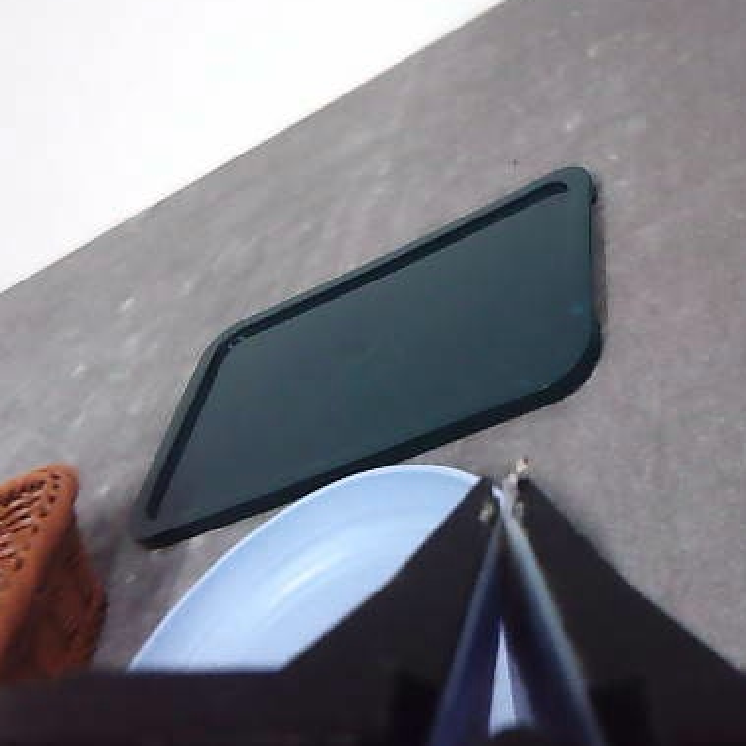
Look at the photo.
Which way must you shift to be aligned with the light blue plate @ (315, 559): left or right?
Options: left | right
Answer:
left
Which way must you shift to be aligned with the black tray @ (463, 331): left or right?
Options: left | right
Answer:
left
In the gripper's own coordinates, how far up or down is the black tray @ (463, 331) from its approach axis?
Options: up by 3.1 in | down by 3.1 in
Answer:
down by 3.1 in
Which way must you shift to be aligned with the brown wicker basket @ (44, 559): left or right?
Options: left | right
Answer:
left
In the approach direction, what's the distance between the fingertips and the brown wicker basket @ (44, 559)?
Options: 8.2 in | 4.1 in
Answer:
8.2 in
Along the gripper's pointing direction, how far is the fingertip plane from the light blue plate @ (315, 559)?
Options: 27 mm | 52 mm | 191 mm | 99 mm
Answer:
191 mm
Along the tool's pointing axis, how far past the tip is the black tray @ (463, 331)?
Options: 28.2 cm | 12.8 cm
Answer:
28.2 cm
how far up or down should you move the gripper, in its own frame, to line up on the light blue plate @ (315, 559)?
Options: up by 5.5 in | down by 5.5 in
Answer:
down by 5.5 in
